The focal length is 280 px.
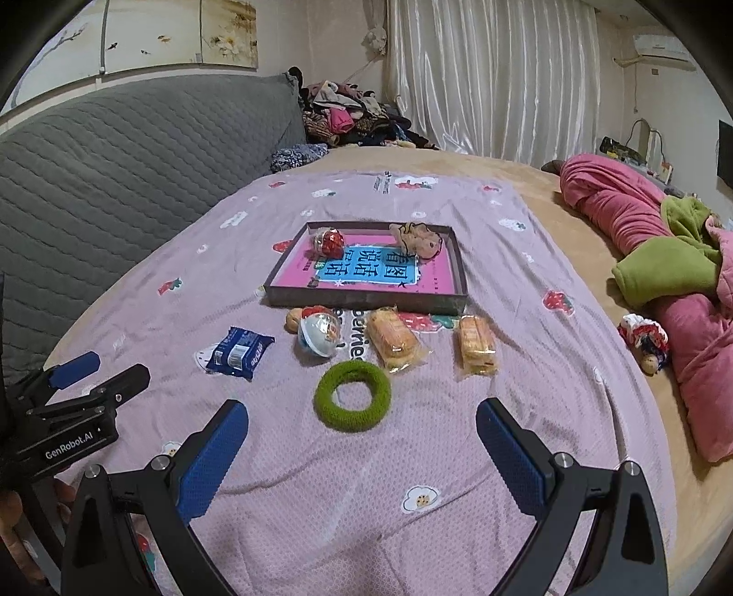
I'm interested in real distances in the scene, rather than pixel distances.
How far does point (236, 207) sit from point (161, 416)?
2.215 ft

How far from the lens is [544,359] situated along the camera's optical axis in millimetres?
307

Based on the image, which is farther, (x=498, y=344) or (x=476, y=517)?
(x=498, y=344)

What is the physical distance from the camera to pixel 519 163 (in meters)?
1.32

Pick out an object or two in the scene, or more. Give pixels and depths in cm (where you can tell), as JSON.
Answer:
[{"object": "pink quilt", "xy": [321, 482], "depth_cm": 21.8}, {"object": "fuzzy green ring-shaped hair tie", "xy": [352, 395]}]

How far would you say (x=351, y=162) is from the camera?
3.882 ft

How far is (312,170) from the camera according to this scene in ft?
3.58

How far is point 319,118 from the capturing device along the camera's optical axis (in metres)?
1.54

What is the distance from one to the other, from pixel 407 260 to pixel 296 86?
1.78 m

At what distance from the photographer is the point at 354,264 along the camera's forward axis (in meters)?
0.49

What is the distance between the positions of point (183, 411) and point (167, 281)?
1.101ft

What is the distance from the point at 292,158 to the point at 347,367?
127.6 centimetres

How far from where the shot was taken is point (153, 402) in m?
0.27

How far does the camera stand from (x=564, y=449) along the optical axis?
0.21m

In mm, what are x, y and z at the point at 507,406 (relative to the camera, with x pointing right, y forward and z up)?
(155, 265, -93)

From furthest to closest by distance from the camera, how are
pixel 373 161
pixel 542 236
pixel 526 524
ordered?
pixel 373 161, pixel 542 236, pixel 526 524

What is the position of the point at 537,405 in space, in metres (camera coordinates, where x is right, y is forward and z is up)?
(0.192, 0.258, -0.094)

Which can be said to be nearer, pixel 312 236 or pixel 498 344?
pixel 498 344
